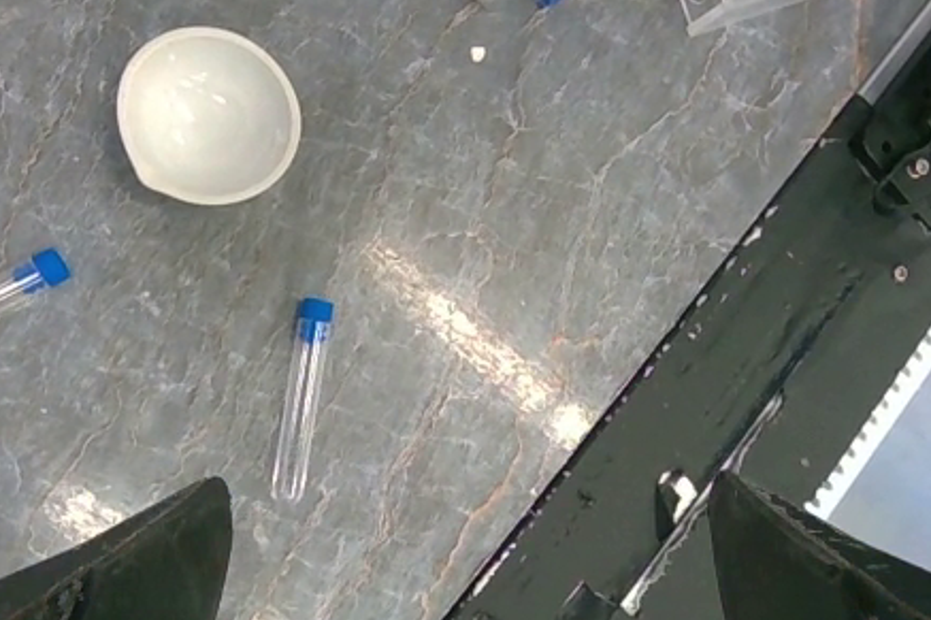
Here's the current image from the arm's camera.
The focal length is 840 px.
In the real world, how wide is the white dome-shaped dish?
roughly 6.5cm

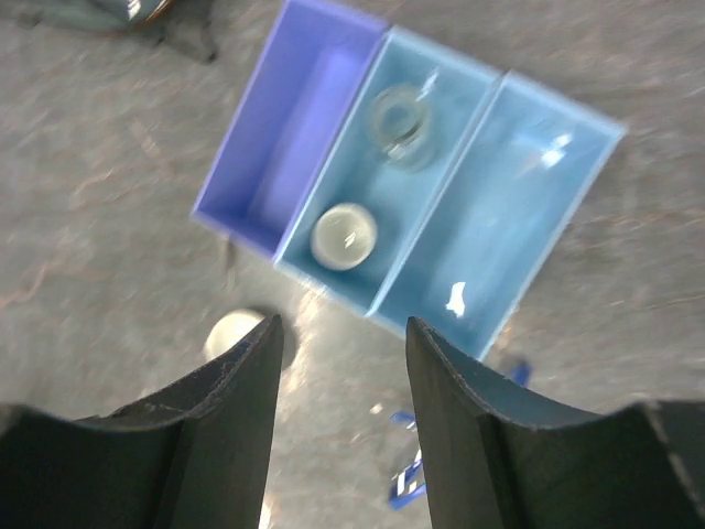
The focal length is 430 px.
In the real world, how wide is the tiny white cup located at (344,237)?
roughly 5.2cm

